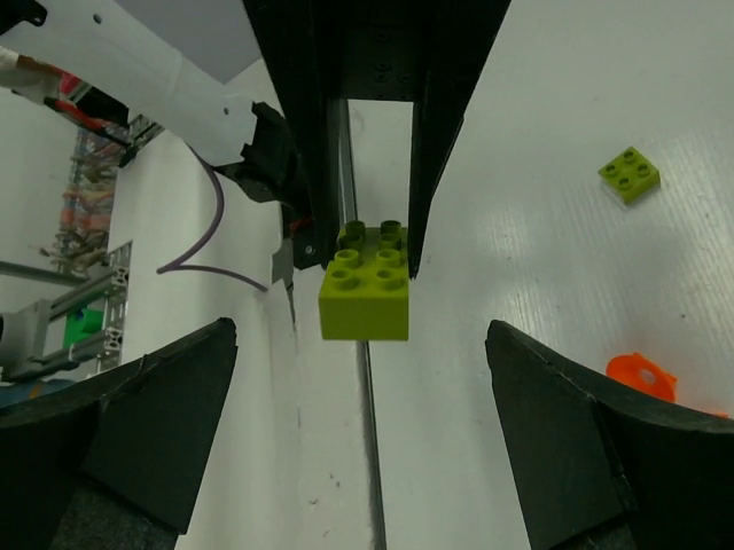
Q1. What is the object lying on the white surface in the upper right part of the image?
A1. A green toy building brick.

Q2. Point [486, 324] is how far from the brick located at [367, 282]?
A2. 273 millimetres

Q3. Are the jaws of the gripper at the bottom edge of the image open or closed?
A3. They are open.

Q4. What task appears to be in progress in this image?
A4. Two robot grippers appear to be handing over a green toy brick.

